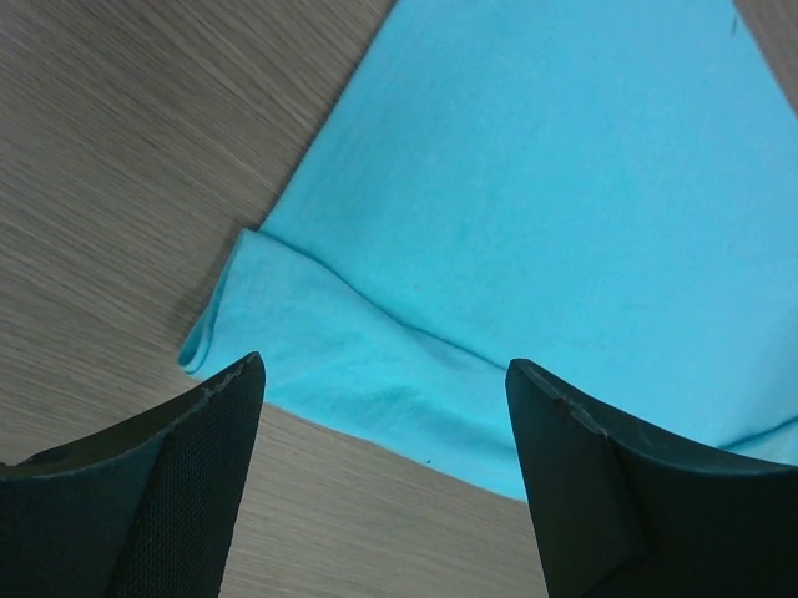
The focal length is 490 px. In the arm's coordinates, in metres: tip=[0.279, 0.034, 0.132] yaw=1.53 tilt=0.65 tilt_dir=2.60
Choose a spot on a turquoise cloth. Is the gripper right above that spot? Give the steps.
Turquoise cloth: at (546, 181)
Going straight down, the gripper lands at: (312, 270)
Error right in the picture ≈ 0.141 m
Error up in the picture ≈ 0.043 m
Picture right, in the arm's axes = (cos(yaw), sin(yaw)) = (cos(1.53), sin(1.53)) = (0.041, 0.999)
Picture up, in the arm's axes = (-sin(yaw), cos(yaw)) = (-0.999, 0.041)
Move = error right × picture right + error up × picture up = 0.141 × (0.041, 0.999) + 0.043 × (-0.999, 0.041) = (-0.037, 0.143) m
New position = tip + move = (0.279, 0.034) + (-0.037, 0.143) = (0.242, 0.177) m
Distance to move = √((-0.037)² + 0.143²) = 0.148 m
Lined up (within 0.02 m)? 0.148 ≥ 0.02, so no
